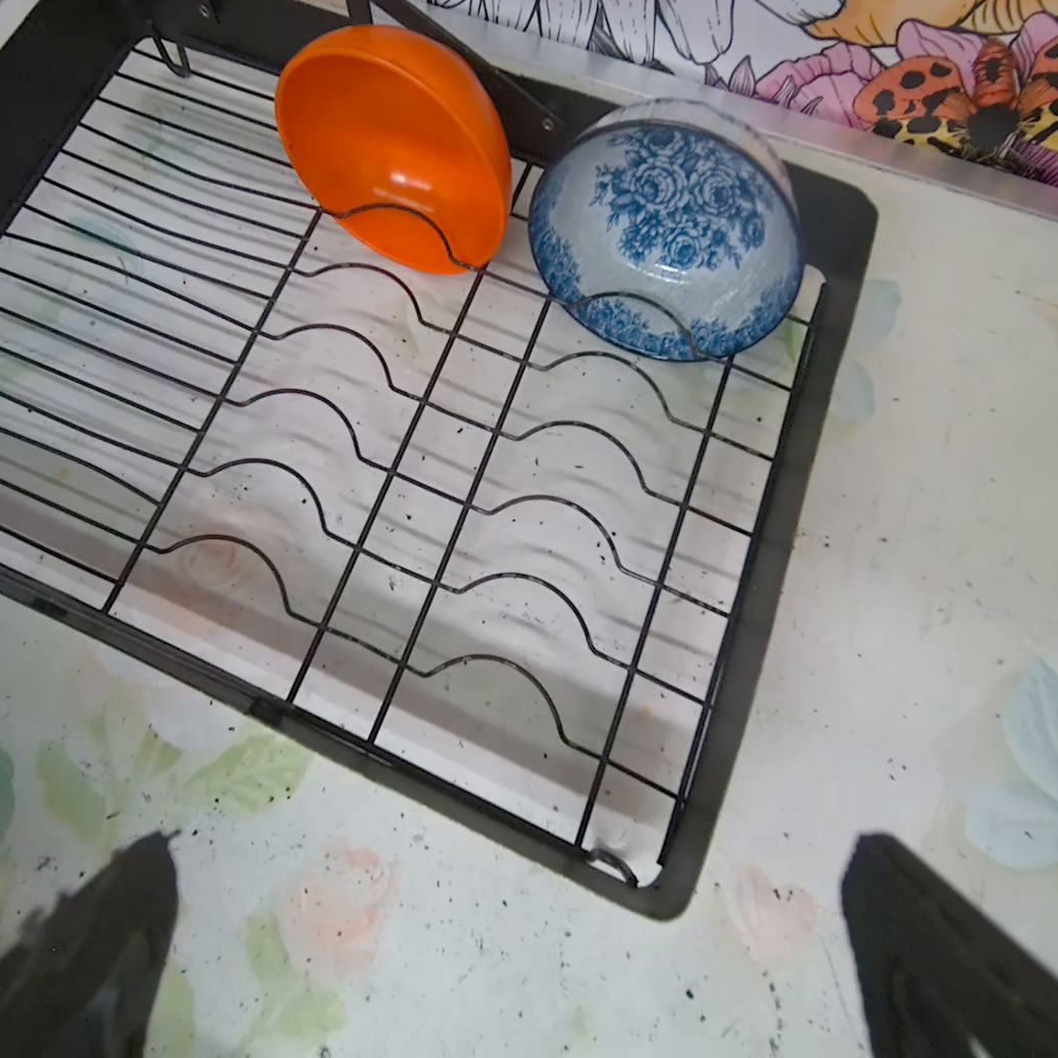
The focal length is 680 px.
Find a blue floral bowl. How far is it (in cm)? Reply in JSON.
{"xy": [664, 232], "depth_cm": 33.1}
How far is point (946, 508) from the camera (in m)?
0.326
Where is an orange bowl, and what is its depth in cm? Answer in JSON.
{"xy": [390, 146], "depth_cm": 32.4}
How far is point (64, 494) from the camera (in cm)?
32.9
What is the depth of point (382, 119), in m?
0.310
